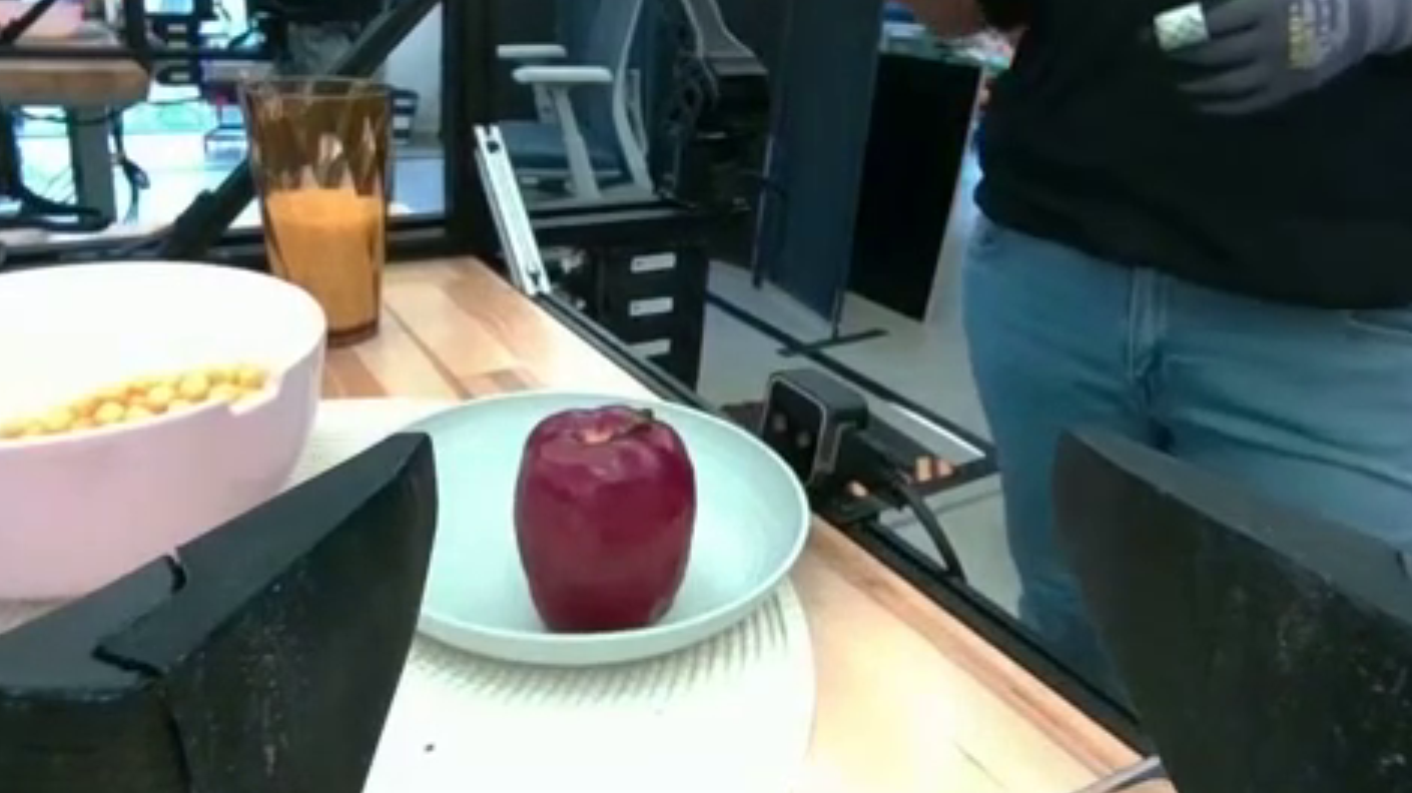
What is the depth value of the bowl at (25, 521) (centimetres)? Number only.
31.2
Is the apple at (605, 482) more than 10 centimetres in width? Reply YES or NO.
NO.
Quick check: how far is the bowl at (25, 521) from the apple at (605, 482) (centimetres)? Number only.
18.8
